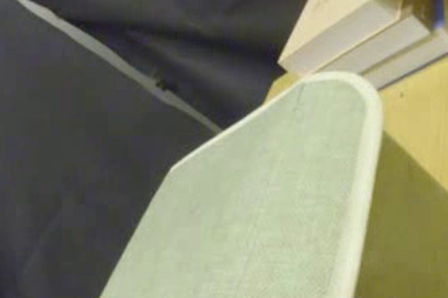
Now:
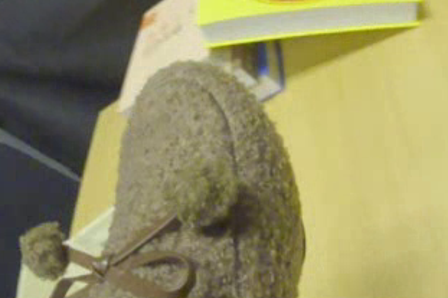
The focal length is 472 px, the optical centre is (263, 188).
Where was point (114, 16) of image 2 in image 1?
out of view
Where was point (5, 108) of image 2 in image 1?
[181, 73]
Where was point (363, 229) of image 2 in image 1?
out of view
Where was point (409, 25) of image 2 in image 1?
out of view
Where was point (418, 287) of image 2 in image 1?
out of view
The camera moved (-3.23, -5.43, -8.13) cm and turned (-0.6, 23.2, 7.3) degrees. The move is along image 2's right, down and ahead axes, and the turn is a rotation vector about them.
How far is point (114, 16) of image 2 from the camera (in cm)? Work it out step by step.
In image 1: out of view, so can't triangulate
Depth ≈ 82.7 cm
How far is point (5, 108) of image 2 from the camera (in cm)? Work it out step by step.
In image 1: (181, 73)
Lens distortion: too large to triangulate
Depth ≈ 101.5 cm
